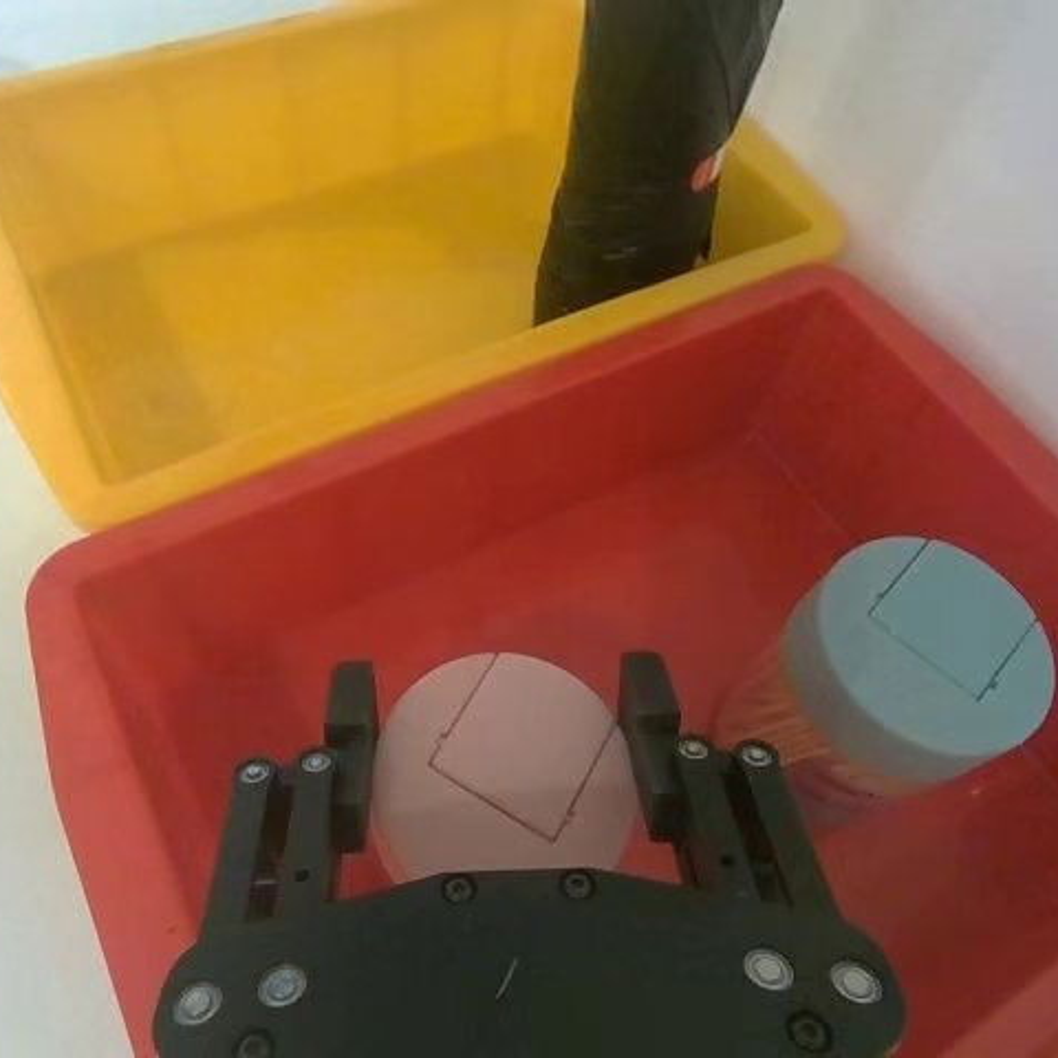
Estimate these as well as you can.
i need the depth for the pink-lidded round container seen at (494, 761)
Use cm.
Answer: 16.2 centimetres.
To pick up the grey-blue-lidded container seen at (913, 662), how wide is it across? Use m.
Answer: 0.051 metres.
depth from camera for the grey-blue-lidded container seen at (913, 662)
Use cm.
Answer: 17.3 centimetres.
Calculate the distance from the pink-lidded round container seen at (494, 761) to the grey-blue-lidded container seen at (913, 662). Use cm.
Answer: 8.7 centimetres.
